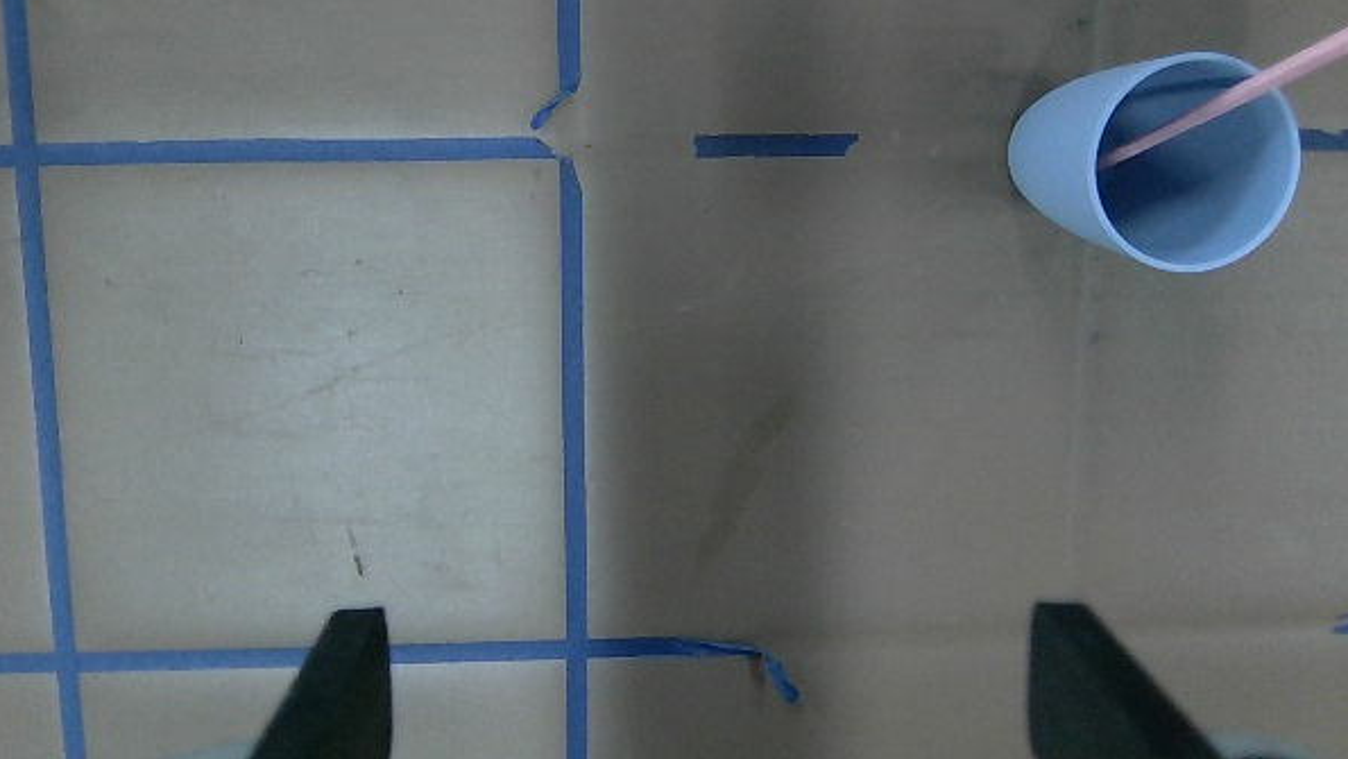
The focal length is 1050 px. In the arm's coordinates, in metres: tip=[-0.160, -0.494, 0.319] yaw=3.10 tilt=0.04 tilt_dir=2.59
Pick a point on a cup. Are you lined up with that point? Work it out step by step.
Cup: pixel (1188, 207)
Where the gripper would land: (635, 277)
Error right in the image ≈ 0.226 m
Error up in the image ≈ 0.033 m
Image right, in the arm's axes = (cos(yaw), sin(yaw)) = (cos(3.10), sin(3.10)) = (-0.999, 0.042)
Image up, in the arm's axes = (-sin(yaw), cos(yaw)) = (-0.042, -0.999)
Move = error right * image right + error up * image up = 0.226 * (-0.999, 0.042) + 0.033 * (-0.042, -0.999) = (-0.227, -0.023) m
Target = tip + move = (-0.160, -0.494) + (-0.227, -0.023) = (-0.387, -0.517) m
Distance to move = sqrt((-0.227)^2 + (-0.023)^2) = 0.228 m
Lined up (within 0.02 m)? 0.228 >= 0.02, so no
